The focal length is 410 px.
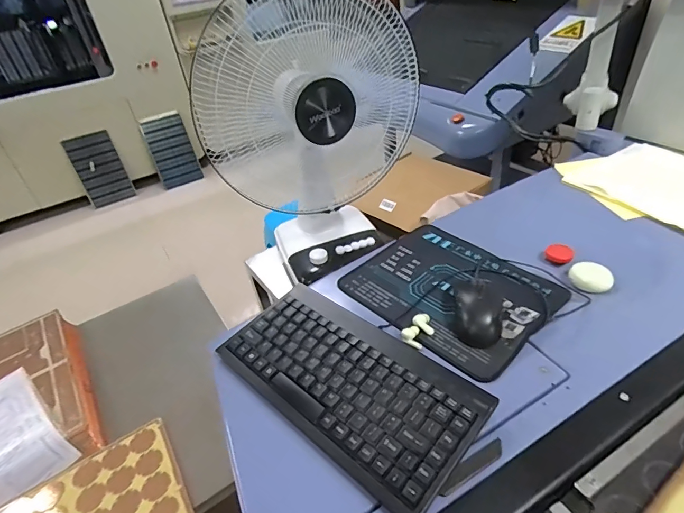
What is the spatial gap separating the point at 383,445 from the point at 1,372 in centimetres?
87.2

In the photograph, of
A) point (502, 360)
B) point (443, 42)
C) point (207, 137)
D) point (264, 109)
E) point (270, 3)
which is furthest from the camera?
point (443, 42)

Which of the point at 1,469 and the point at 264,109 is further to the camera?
the point at 264,109

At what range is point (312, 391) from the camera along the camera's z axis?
43.8 centimetres

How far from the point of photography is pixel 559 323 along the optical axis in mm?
496

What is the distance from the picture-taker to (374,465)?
0.369 meters

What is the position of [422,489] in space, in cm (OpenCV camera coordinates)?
(6.9, 19.9, 34.8)

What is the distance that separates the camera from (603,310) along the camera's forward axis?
1.681ft

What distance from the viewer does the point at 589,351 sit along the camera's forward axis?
464 mm

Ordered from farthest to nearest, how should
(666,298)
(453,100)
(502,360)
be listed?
(453,100), (666,298), (502,360)

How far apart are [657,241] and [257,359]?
59.8 cm

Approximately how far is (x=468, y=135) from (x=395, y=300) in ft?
3.715

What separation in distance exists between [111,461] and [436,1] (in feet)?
7.464

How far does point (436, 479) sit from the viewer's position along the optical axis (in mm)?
353

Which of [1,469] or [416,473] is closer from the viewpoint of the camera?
[416,473]

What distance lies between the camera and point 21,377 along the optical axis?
0.826 m

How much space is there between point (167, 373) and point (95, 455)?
0.455 meters

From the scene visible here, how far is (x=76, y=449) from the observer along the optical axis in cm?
72.0

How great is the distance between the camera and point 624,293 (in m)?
0.544

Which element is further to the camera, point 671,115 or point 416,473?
point 671,115

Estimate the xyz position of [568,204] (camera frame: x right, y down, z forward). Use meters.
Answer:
(0.392, -0.089, 0.704)

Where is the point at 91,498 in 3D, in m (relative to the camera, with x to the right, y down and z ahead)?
(-0.405, 0.391, 0.659)

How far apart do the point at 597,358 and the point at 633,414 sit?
68 mm
